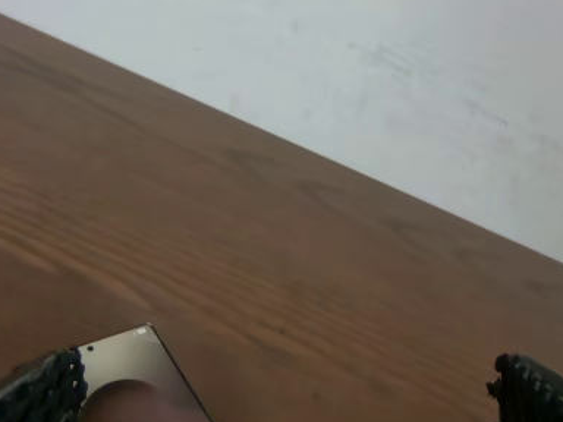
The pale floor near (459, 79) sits 0.557m from the camera.
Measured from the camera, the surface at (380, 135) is 0.599m away.
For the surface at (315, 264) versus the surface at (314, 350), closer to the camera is the surface at (314, 350).
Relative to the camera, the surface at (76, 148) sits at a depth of 0.421m.
